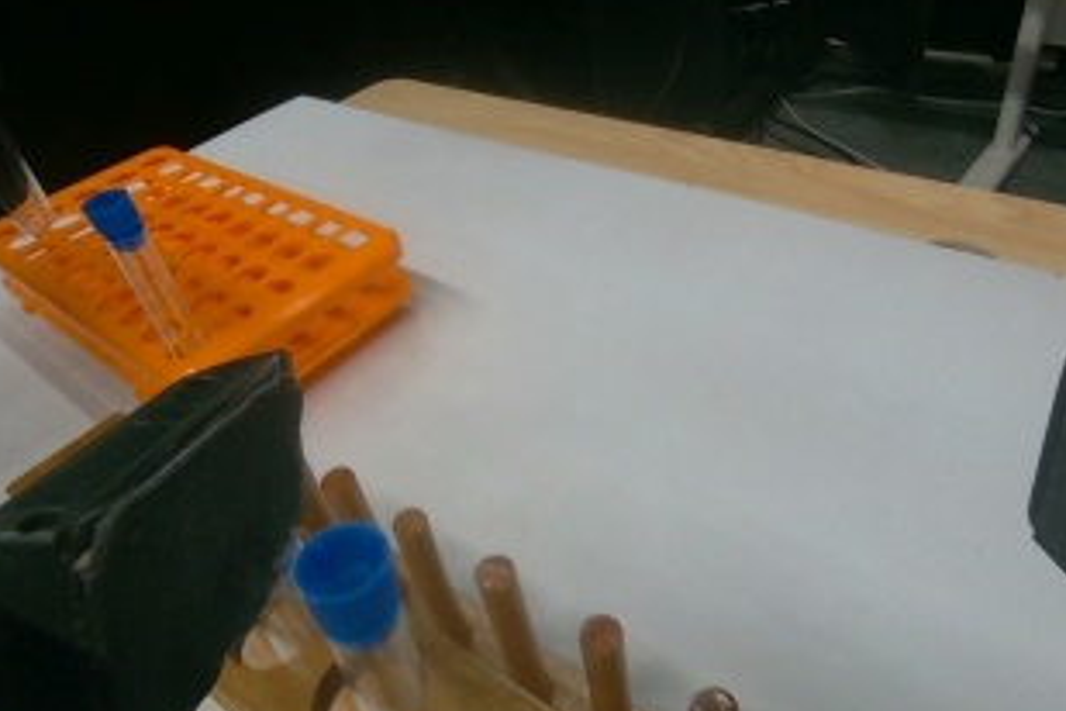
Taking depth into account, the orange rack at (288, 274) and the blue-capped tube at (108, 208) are 92 mm apart.
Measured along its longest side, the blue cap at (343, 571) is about 22 mm.
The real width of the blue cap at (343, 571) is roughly 14 mm.
